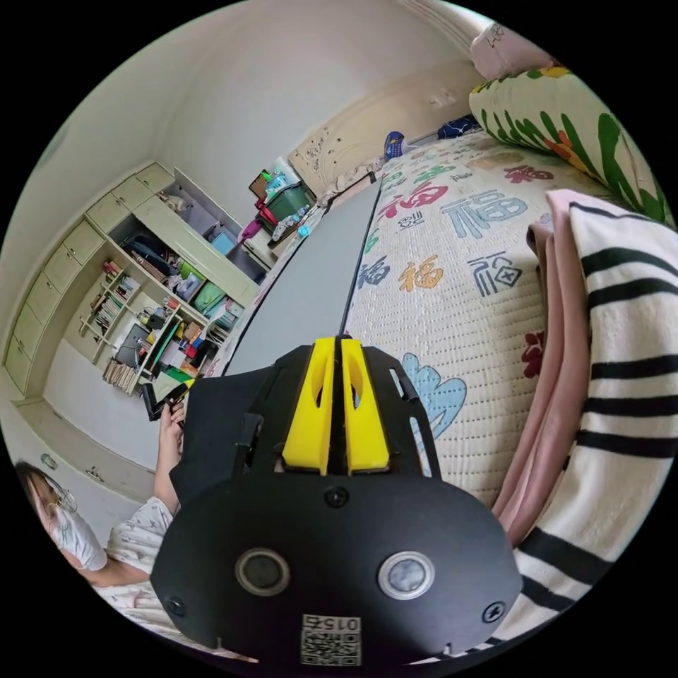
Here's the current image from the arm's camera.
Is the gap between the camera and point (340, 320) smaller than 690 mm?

Yes.

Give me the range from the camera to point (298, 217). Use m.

1.499

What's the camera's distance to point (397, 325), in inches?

8.8

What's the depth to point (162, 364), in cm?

168.9

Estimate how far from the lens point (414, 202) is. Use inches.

14.8

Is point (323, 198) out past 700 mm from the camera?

Yes.

